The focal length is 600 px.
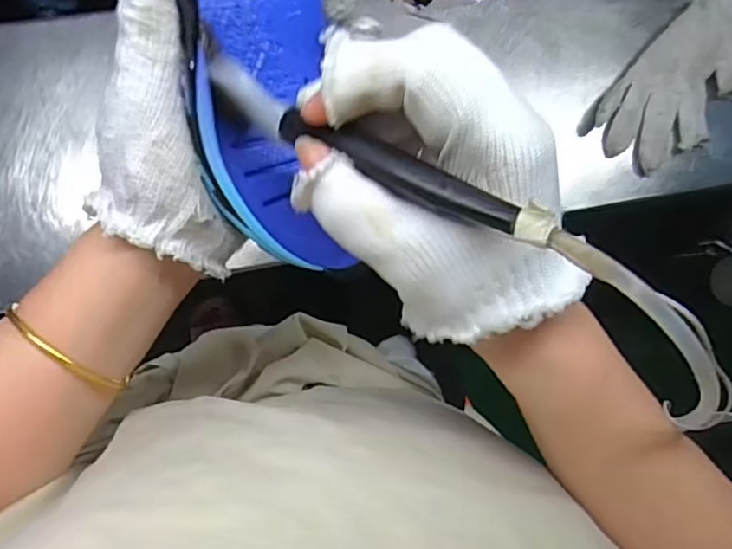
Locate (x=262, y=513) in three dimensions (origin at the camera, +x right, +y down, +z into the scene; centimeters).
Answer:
(-3.3, 7.6, 18.6)

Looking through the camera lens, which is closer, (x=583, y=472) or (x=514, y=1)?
(x=583, y=472)

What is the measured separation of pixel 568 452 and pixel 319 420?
103mm

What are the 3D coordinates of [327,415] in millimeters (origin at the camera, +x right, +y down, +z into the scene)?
(-17, 62, 257)

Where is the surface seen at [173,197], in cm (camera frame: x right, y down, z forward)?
(-8.0, -3.1, 25.8)

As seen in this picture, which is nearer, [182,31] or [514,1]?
[182,31]

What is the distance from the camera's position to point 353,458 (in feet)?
0.72

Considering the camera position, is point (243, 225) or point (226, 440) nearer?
point (226, 440)

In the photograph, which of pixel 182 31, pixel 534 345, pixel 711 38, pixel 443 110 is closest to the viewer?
pixel 443 110

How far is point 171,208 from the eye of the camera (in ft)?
0.85

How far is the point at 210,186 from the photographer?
0.887ft

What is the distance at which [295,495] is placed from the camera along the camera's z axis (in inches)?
7.70

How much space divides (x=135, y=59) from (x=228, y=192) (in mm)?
60

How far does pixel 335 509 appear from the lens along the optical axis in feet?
0.63

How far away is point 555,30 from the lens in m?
0.58

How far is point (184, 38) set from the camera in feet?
0.83

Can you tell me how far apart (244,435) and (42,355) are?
0.325 ft

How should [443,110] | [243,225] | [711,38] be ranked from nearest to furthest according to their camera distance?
[443,110]
[243,225]
[711,38]

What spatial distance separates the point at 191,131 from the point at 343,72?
8.6cm

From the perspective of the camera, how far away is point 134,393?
36.9 cm

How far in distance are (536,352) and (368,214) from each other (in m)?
0.08

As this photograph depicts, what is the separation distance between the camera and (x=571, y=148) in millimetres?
600

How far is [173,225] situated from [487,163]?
13.7 centimetres
